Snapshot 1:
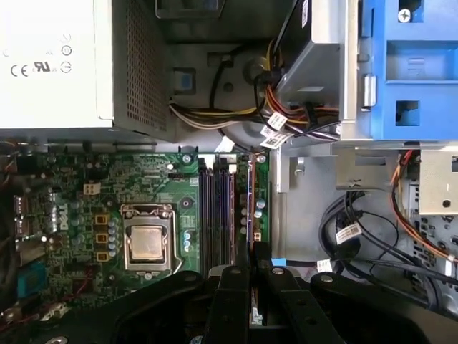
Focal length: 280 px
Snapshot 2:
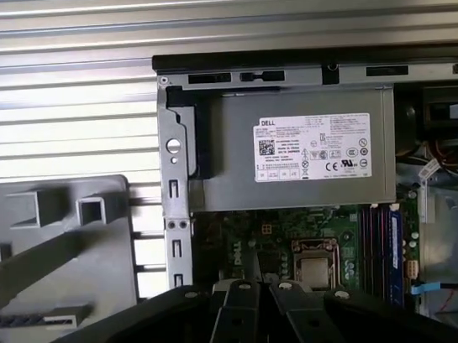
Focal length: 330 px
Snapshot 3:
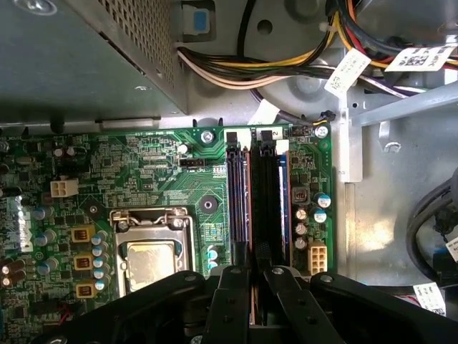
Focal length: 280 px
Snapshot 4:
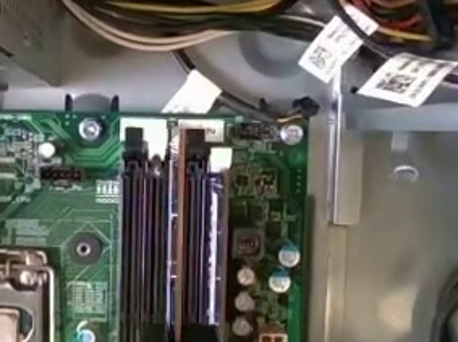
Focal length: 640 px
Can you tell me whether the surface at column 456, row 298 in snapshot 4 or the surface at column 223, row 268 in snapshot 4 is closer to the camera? Should be the surface at column 223, row 268 in snapshot 4.
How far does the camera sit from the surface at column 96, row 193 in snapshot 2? Maybe 37.4 centimetres.
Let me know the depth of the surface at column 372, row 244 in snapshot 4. I'd estimate 26.2 centimetres.
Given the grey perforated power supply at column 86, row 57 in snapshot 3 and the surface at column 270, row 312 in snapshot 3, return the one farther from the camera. Farther: the surface at column 270, row 312 in snapshot 3
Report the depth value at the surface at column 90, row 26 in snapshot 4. Looks like 21.1 centimetres.
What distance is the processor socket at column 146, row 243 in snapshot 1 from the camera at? That's 27.4 centimetres.
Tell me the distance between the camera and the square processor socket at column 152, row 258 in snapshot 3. I'd say 18.0 centimetres.
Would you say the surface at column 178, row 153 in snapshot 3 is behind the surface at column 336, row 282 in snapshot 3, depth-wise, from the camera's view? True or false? True.
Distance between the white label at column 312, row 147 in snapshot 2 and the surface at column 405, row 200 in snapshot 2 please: Roughly 20.5 centimetres in a straight line.
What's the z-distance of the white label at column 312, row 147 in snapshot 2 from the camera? About 22.0 centimetres from the camera.
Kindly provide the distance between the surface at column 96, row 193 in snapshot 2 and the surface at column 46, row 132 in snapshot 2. Approximately 9.4 centimetres.
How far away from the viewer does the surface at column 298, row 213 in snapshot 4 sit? Looks like 23.9 centimetres.
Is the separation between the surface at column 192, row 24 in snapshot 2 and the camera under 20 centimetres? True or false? False.
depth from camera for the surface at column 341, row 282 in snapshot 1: 10.7 centimetres from the camera.
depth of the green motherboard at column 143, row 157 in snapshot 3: Somewhere near 18.1 centimetres.
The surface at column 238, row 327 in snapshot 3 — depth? Around 7.6 centimetres.
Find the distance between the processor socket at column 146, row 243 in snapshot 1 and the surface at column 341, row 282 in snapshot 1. About 21.0 centimetres, straight-line.
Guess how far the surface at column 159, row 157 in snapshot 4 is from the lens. It's roughly 21.7 centimetres from the lens.
